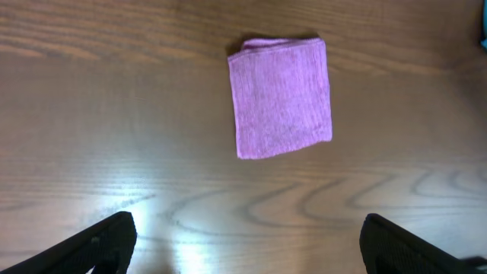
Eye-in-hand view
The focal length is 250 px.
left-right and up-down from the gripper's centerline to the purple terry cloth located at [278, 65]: 4.5cm right, 1.0cm up
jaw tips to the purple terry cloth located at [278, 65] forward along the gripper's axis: 28.0cm
